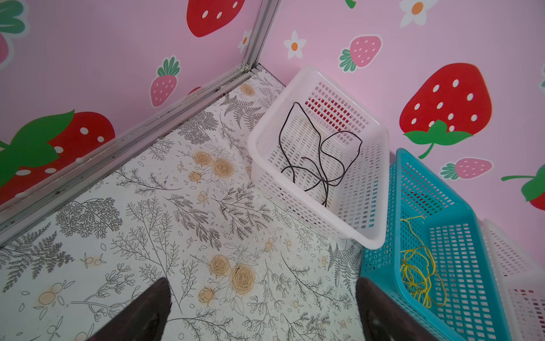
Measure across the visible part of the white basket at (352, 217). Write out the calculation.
Actual span ≈ 26.4 cm
Opposite edges: (266, 112), (387, 203)
Span in pixels = √((387 - 266)² + (203 - 112)²) = 151 px
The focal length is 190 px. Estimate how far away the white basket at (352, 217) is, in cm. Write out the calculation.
Distance from the camera = focal length · actual span / span in pixels = 190 · 26.4 / 151 = 33.2 cm
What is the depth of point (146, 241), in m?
0.262
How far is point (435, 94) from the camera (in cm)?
45.3
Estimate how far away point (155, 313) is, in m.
0.079
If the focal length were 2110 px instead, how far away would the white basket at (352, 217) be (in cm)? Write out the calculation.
Distance from the camera = focal length · actual span / span in pixels = 2110 · 26.4 / 151 = 368.9 cm
